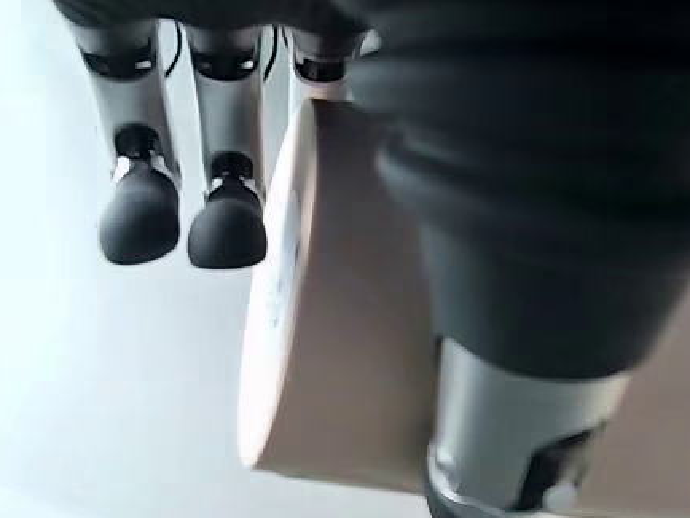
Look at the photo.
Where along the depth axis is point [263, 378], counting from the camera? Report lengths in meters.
0.111 meters
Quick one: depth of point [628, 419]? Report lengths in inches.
4.4 inches
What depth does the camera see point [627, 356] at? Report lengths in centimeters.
6.9 centimeters
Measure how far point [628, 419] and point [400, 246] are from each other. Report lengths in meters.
0.065 meters
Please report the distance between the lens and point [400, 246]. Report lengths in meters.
0.094 meters
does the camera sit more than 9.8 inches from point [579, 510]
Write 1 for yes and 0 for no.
0
